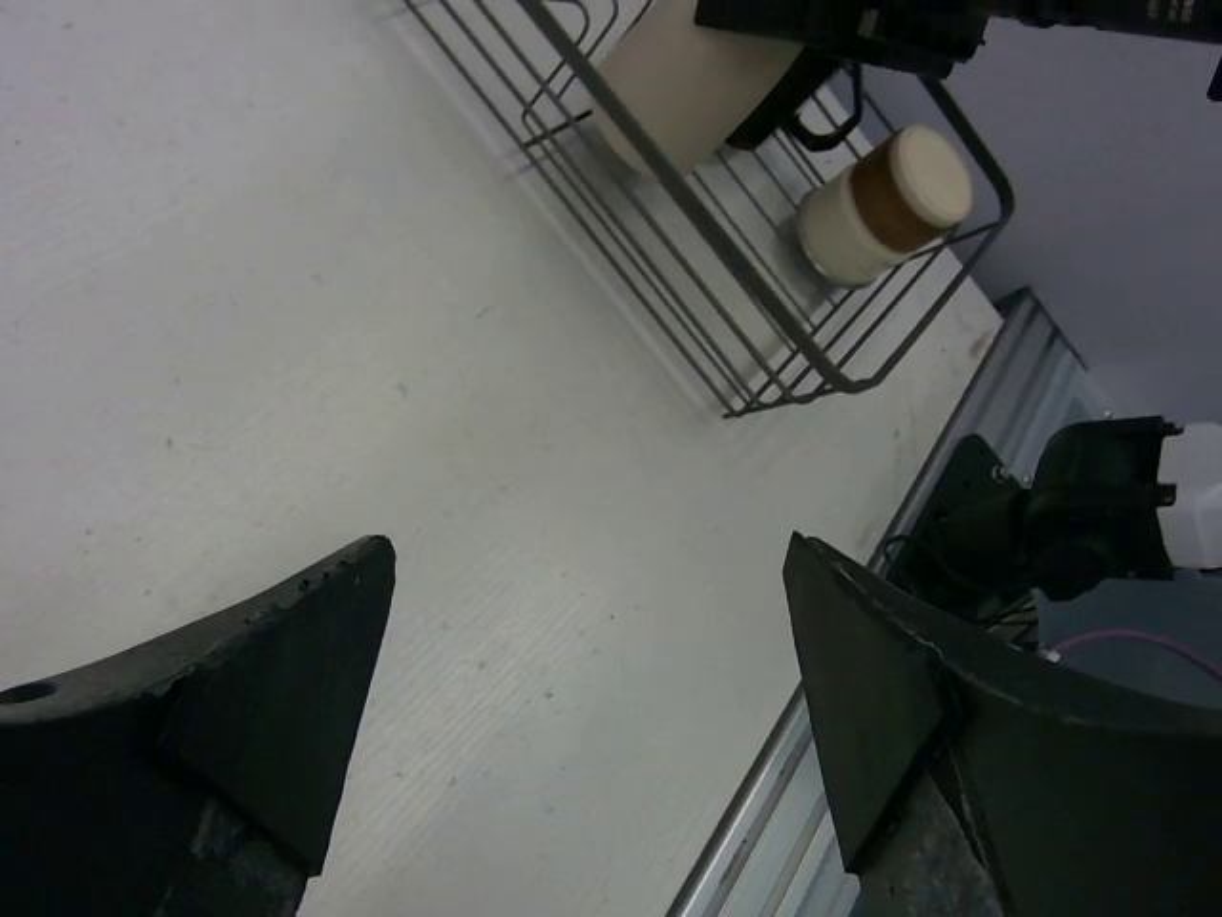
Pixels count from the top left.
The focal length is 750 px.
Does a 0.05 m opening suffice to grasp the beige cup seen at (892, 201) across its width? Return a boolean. false
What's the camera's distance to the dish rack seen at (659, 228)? ~0.463 m
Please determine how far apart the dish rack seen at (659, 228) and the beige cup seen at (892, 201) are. ~0.139 m
